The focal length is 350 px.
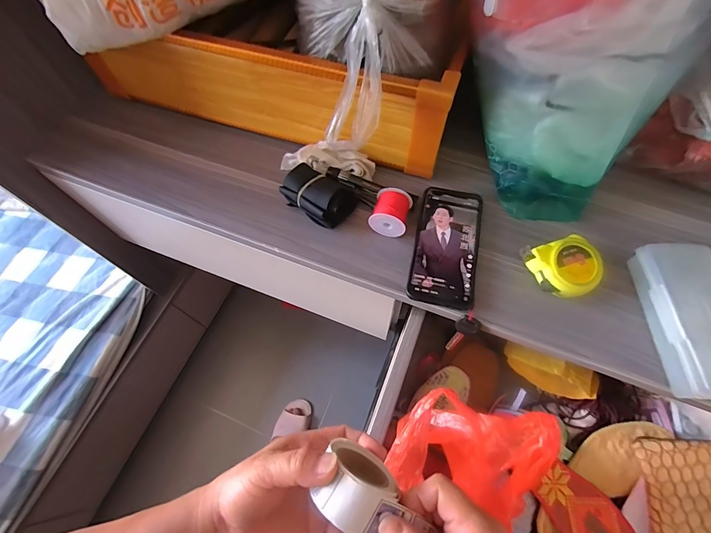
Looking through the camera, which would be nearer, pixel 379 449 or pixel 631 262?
pixel 379 449

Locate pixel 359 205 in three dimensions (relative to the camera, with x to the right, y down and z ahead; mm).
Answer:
(5, -85, 484)

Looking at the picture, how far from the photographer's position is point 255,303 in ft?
3.886

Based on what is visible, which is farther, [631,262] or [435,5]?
[631,262]

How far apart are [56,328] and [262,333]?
540mm

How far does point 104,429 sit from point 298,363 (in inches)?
21.54

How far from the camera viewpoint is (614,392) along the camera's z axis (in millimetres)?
517

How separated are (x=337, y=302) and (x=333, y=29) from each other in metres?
0.730

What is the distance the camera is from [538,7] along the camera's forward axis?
12.47 inches

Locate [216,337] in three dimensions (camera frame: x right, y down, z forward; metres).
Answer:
(-0.457, 0.232, 1.149)

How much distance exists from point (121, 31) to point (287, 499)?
502 mm

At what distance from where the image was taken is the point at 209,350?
1.139m

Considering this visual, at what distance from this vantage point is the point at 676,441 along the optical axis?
1.453 feet

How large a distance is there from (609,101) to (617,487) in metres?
0.473

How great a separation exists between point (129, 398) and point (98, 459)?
150 millimetres

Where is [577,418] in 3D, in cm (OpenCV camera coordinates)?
(31.3, 21.5, 49.3)

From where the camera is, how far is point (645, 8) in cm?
29.1

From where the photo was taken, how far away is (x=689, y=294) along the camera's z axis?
0.372 m

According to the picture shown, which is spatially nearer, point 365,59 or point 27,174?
point 365,59

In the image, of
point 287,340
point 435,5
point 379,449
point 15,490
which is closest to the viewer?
point 379,449

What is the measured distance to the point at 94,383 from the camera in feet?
2.655

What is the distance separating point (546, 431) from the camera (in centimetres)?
25.8

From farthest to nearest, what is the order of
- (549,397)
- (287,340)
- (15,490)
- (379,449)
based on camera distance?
(287,340) > (15,490) > (549,397) > (379,449)
